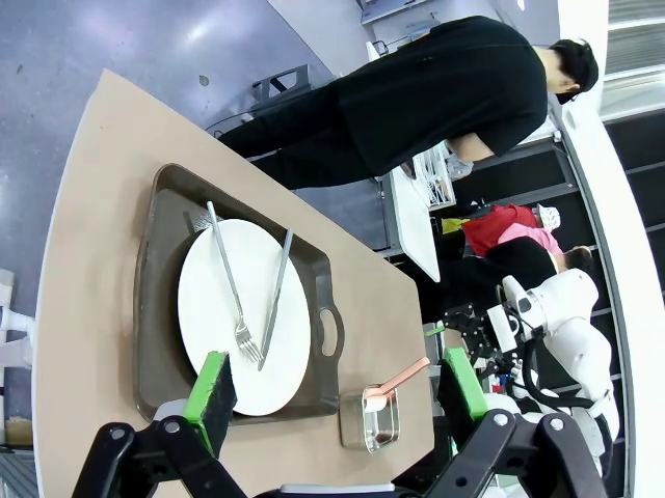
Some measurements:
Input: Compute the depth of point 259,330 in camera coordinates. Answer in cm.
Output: 49.4
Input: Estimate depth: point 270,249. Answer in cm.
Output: 54.8
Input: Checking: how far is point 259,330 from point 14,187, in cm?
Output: 101.2
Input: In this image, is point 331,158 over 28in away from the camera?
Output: yes
